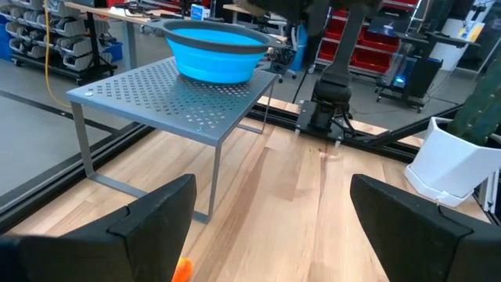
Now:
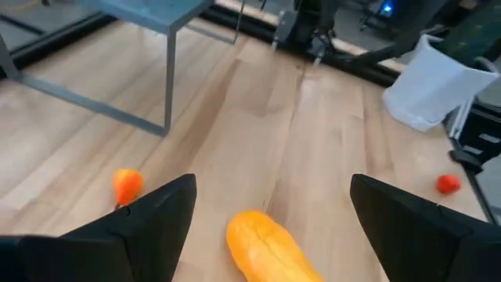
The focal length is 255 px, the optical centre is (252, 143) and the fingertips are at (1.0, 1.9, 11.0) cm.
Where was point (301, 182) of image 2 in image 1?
[334, 262]
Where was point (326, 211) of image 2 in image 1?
out of view
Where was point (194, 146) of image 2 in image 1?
[233, 232]
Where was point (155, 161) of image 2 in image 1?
[200, 248]
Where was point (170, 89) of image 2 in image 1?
[215, 185]
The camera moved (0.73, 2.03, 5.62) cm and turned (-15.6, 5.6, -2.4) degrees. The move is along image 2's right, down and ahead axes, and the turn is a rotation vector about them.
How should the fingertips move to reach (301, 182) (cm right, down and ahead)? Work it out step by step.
In image 1: (334, 262)
Lens distortion: small
Corrected for the turn = (334, 262) rotated by (15.6, -5.6, 2.4) degrees = (299, 186)
Parallax in y = 186 - 182 = 4 px, too small to triangulate
Depth ≈ 34.4 cm
Right of the camera = (x - centre x) × depth / focal length = (301 - 252) × 34.4 / 255 = 6.6 cm
Down from the camera = (y - centre y) × depth / focal length = (182 - 143) × 34.4 / 255 = 5.3 cm
Offset = (right, down, depth) - fingertips = (6.6, 5.3, 34.4) - (1.0, 1.9, 11.0) = (5.6, 3.4, 23.4) cm
Between the fingers? no
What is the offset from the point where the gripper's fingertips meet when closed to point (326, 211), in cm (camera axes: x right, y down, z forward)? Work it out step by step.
In image 1: out of view, so can't triangulate
Depth ≈ 32.3 cm
Right of the camera = (x - centre x) × depth / focal length = (326 - 252) × 32.3 / 255 = 9.4 cm
Down from the camera = (y - centre y) × depth / focal length = (211 - 143) × 32.3 / 255 = 8.6 cm
Offset = (right, down, depth) - fingertips = (9.4, 8.6, 32.3) - (1.0, 1.9, 11.0) = (8.4, 6.7, 21.3) cm
Between the fingers? no
